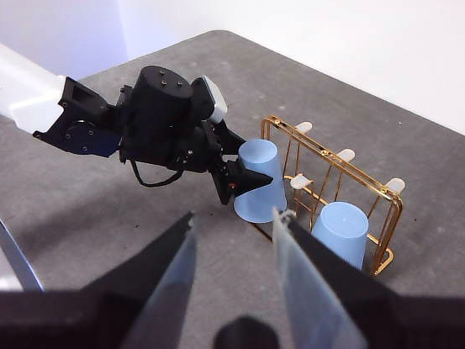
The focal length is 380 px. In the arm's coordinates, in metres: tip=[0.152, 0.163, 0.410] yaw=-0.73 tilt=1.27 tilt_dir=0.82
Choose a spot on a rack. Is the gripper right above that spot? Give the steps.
Rack: pixel (335, 166)
Going straight down, the gripper lands at: (235, 322)
Offset right in the picture ≈ 0.130 m
Offset up in the picture ≈ 0.282 m
Picture right, in the arm's axes = (cos(yaw), sin(yaw)) = (cos(-0.73), sin(-0.73)) = (0.745, -0.667)
Picture up, in the arm's axes = (-sin(yaw), cos(yaw)) = (0.667, 0.745)
Move = offset right × picture right + offset up × picture up = 0.130 × (0.745, -0.667) + 0.282 × (0.667, 0.745) = (0.285, 0.123) m
Target = tip + move = (0.152, 0.163) + (0.285, 0.123) = (0.437, 0.286) m
Distance to move = √(0.285² + 0.123²) = 0.310 m
Lined up (within 0.02 m)? 0.310 ≥ 0.02, so no
